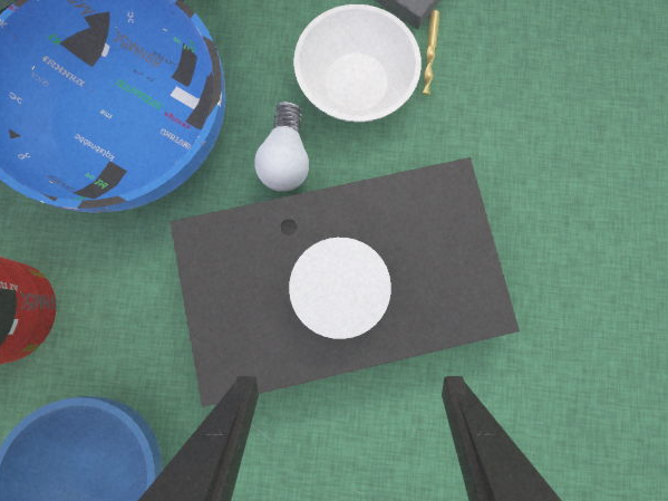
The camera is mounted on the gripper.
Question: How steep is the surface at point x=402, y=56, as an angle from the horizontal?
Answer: approximately 54 degrees

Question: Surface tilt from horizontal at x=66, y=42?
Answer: approximately 44 degrees

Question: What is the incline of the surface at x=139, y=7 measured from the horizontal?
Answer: approximately 68 degrees

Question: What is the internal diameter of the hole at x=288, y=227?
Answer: approximately 1 centimeter

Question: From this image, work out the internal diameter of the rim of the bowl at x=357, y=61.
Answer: approximately 7 centimeters

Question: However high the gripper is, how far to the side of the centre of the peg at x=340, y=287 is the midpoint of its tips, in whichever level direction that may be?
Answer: approximately 4 centimeters

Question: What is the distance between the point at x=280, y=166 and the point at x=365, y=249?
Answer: approximately 7 centimeters

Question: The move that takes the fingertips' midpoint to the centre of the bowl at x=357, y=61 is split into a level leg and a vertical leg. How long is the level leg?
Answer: approximately 18 centimeters

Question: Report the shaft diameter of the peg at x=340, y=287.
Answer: approximately 5 centimeters

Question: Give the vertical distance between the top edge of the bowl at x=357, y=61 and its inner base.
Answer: approximately 2 centimeters

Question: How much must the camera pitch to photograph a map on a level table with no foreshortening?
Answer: approximately 11 degrees

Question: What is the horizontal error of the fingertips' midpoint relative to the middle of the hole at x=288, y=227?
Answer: approximately 8 centimeters

